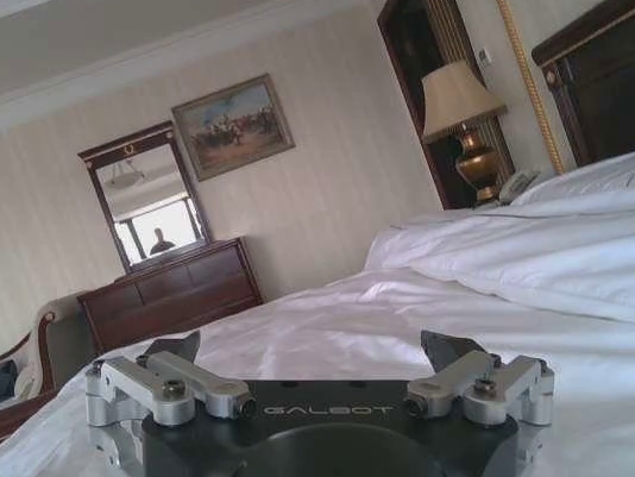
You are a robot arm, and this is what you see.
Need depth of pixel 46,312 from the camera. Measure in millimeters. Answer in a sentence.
Relative to the camera, pixel 46,312 sits at a depth of 2746 millimeters.
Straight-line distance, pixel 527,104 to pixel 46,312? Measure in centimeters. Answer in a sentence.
The direct distance between pixel 527,104 and pixel 46,312 works out to 289.9 centimeters.
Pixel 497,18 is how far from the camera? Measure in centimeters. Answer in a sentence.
Pixel 497,18 has a depth from the camera of 220.2 centimeters.
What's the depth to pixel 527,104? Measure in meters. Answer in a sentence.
Pixel 527,104 has a depth from the camera of 2.232 meters.
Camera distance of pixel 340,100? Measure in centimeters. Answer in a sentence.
From where the picture was taken, pixel 340,100 is about 363.2 centimeters away.
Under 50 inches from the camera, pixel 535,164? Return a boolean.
False
